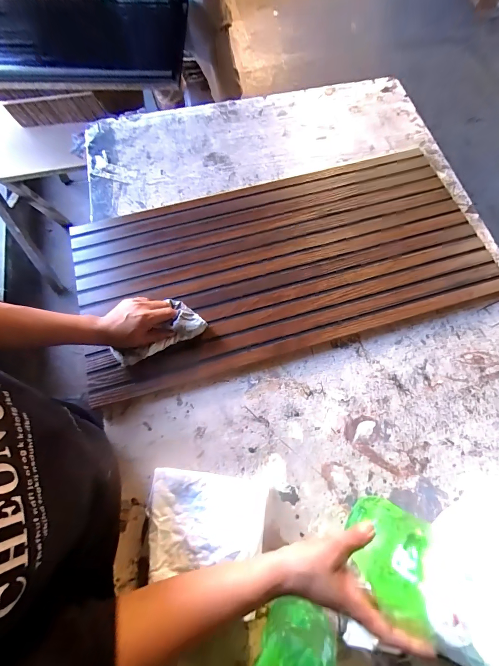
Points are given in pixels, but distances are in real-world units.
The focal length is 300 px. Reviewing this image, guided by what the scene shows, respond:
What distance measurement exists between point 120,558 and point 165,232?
54.4cm

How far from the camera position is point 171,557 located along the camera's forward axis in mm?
391

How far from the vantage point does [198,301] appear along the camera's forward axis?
54.4 cm

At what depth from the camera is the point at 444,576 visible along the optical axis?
0.375 m

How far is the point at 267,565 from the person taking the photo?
0.972ft

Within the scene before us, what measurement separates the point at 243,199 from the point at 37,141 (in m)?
0.936

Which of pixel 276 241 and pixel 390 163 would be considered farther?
pixel 390 163

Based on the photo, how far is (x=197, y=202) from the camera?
638mm

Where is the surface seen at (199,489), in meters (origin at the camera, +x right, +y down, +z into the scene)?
(-0.071, 0.223, 0.418)

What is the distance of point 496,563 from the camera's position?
0.377 m

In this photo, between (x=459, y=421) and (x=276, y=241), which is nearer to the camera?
(x=459, y=421)

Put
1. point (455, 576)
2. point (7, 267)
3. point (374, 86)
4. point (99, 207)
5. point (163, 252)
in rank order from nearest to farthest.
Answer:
point (455, 576), point (163, 252), point (99, 207), point (374, 86), point (7, 267)

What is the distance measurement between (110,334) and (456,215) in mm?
700

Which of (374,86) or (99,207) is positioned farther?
(374,86)

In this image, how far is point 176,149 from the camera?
2.283 feet

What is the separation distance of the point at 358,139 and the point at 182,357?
0.653 m

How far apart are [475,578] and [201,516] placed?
36.6 cm

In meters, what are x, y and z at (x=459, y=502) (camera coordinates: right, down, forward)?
(0.312, 0.253, 0.432)

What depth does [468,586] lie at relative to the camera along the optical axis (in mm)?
364

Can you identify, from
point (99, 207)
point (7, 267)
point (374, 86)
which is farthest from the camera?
point (7, 267)

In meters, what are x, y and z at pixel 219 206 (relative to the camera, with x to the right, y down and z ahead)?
(-0.062, -0.257, 0.632)

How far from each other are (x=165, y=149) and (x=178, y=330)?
462 mm

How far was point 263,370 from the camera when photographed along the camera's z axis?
0.511 m
